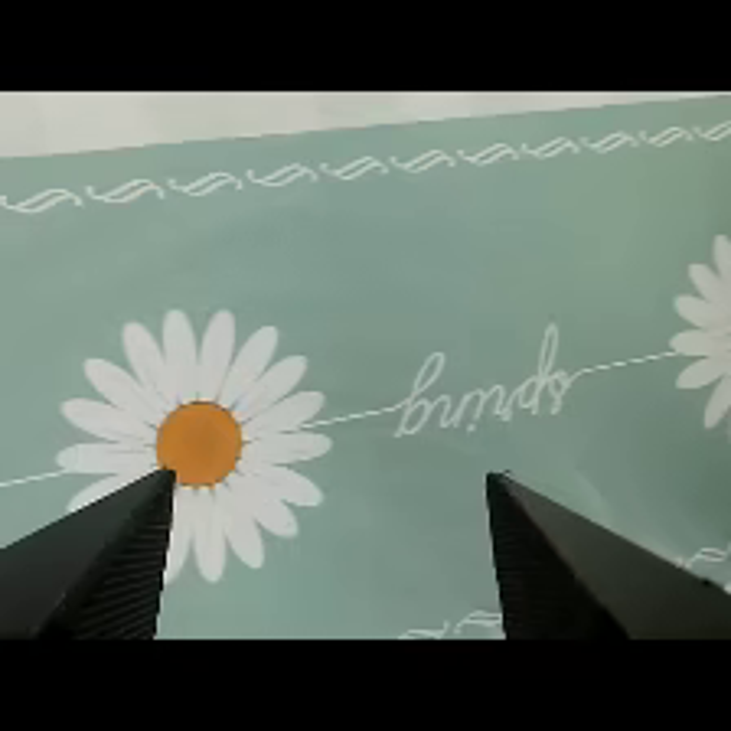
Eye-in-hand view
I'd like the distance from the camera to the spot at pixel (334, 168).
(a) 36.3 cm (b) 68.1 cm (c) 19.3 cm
a

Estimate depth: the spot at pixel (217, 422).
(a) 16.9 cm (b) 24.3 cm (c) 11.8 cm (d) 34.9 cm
d

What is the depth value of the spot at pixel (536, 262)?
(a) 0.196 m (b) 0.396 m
b

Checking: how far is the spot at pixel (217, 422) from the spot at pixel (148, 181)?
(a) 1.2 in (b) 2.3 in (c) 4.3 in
c

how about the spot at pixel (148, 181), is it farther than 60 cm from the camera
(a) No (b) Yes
a

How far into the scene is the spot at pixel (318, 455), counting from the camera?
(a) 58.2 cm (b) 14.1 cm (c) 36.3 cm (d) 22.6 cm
c

